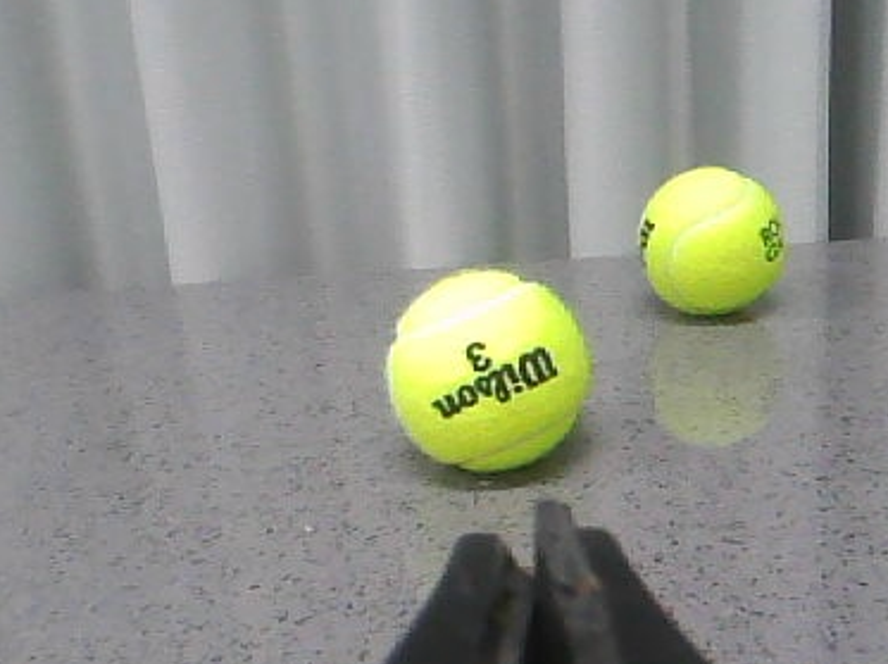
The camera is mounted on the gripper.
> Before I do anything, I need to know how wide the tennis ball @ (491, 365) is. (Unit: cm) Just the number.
6.4
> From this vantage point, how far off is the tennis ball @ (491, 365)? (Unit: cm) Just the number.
36.4
